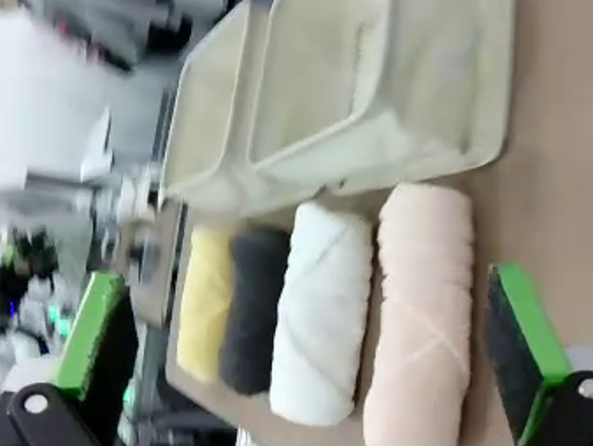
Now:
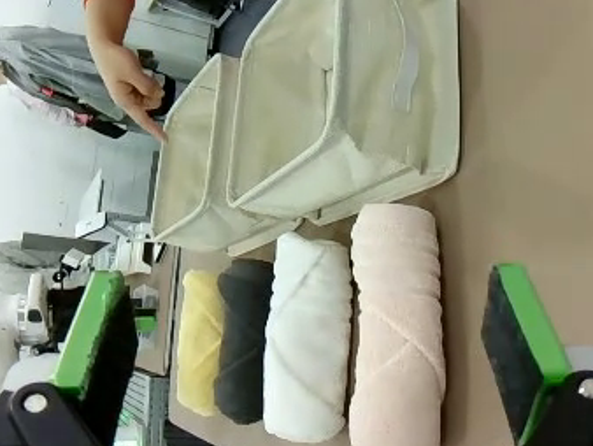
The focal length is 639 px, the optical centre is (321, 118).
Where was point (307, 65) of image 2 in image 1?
[342, 24]
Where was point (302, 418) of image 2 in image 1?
[311, 401]
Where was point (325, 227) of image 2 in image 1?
[347, 198]
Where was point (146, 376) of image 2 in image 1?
[143, 321]
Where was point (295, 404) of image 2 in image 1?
[304, 386]
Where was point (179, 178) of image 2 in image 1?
[194, 129]
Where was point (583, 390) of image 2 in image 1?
on the gripper
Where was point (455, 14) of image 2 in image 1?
out of view
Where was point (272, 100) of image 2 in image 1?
[301, 58]
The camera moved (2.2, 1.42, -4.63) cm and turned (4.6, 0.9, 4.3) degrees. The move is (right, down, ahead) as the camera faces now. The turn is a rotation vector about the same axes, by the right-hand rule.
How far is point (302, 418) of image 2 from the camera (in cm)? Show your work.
Same point in image 1: (311, 401)
Lens distortion: too large to triangulate
Depth by eye ~ 58.2 cm
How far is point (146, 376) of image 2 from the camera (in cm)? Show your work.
Same point in image 1: (143, 321)
Lens distortion: too large to triangulate
Depth by eye ~ 212.9 cm
